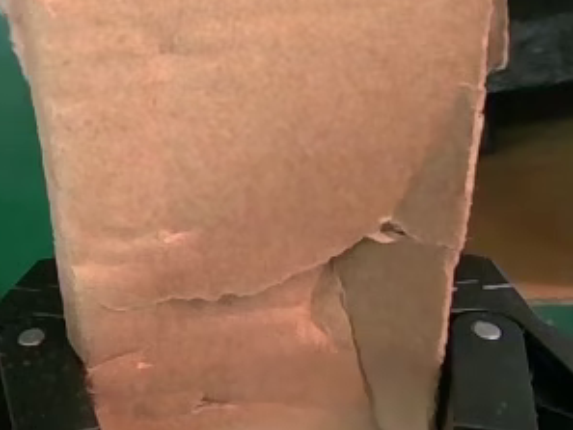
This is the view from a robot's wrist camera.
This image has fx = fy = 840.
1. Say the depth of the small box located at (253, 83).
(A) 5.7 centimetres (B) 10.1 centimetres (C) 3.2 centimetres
B
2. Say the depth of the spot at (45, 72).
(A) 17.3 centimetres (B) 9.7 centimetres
B
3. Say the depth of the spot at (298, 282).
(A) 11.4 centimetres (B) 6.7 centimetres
A
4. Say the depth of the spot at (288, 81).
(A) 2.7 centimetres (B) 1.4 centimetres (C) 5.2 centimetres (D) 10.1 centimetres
D
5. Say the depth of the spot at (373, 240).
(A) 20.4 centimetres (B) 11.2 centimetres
B
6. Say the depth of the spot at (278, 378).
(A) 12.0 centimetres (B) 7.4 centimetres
A
